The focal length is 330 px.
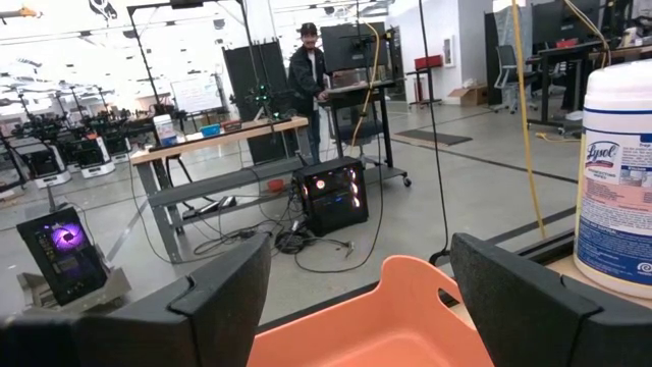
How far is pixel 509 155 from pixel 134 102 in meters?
4.371

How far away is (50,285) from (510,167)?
2.979 m

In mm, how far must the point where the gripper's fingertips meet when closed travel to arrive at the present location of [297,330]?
216

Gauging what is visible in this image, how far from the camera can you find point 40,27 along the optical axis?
3732mm

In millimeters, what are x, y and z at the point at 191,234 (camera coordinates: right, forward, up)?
(-965, 2304, -336)

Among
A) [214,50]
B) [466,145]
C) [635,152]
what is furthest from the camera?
[214,50]

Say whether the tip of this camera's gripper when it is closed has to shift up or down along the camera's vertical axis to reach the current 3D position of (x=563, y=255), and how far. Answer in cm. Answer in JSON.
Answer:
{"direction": "down", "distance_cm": 5.7}

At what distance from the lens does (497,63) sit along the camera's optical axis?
4.389 meters

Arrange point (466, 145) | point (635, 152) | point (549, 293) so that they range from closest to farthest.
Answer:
point (549, 293) → point (635, 152) → point (466, 145)

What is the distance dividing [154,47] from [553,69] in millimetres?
4557

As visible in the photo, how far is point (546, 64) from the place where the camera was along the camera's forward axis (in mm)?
3223

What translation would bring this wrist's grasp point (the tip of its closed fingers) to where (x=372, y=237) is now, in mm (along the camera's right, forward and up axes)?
(245, 1823, -274)

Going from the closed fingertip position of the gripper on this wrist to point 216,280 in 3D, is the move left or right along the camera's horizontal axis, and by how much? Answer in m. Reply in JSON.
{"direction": "left", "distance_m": 0.035}

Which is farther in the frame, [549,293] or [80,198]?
[80,198]

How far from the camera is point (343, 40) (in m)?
2.172

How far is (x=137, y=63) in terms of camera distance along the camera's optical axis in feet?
13.511

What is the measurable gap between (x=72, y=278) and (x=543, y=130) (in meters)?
4.011

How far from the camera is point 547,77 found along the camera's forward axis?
3307 mm

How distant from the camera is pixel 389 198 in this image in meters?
2.413

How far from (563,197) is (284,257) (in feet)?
5.684

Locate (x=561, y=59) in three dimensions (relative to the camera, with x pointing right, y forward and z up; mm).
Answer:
(2290, 3204, 1250)

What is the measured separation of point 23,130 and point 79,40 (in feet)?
4.177

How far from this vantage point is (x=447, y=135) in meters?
3.659

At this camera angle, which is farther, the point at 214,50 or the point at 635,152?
the point at 214,50

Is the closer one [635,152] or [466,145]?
[635,152]

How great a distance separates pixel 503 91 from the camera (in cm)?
432.5

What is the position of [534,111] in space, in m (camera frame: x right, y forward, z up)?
(2.443, 3.886, 0.895)
